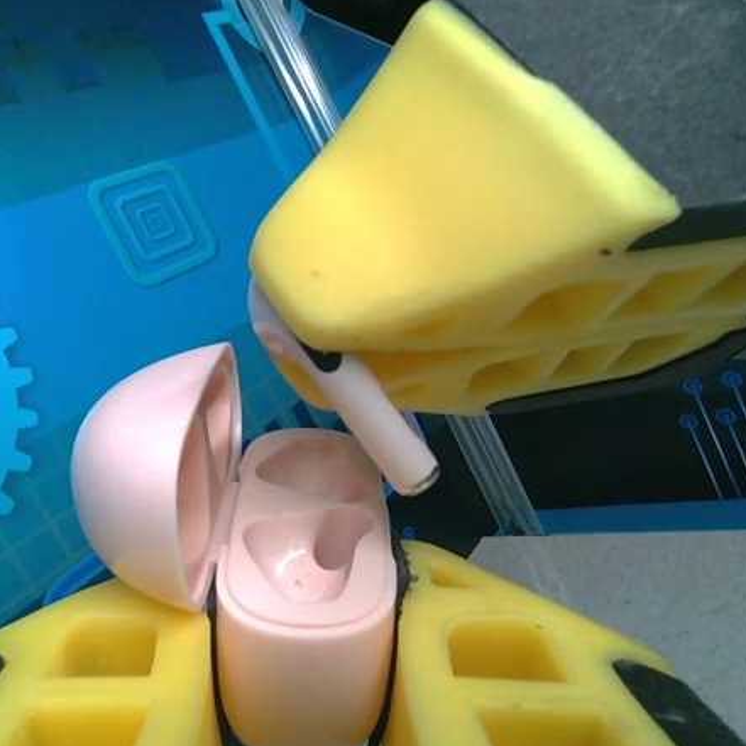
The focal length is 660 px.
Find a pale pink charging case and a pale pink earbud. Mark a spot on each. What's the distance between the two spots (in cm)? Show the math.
Pale pink charging case: at (305, 618), depth ≈ 7.1 cm
Pale pink earbud: at (373, 423), depth ≈ 7.2 cm
Offset across the image ≈ 2.2 cm
Depth offset = 7.2 − 7.1 = 0.1 cm
Distance = √(offset across the image² + depth offset²) = √(2.2² + 0.1²) = 2.2 cm
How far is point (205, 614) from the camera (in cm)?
7.4
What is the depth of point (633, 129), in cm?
6.2
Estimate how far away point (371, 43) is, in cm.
75.3
